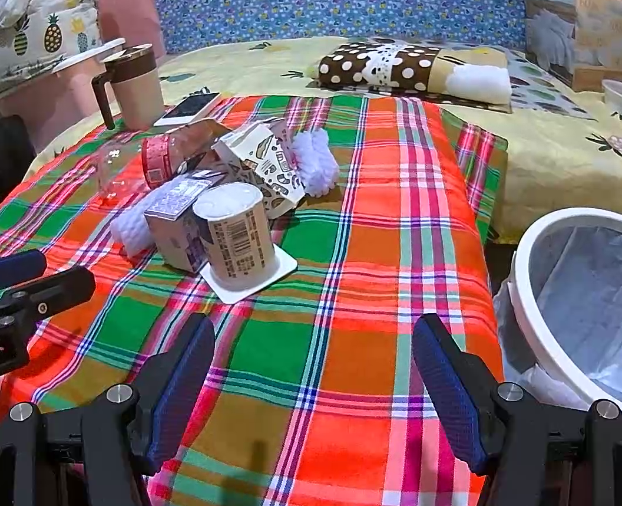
For the bed at (583,157) and point (172,221), which is farther from the camera?
bed at (583,157)
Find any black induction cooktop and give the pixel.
not found
At which pixel can you see any cup, and how far away, in mm?
(238,240), 155mm
i need the depth for the dotted pillow at (377,69)
Measure in mm. Digits only.
530
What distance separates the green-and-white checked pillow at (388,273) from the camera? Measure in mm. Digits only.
no green-and-white checked pillow in this image
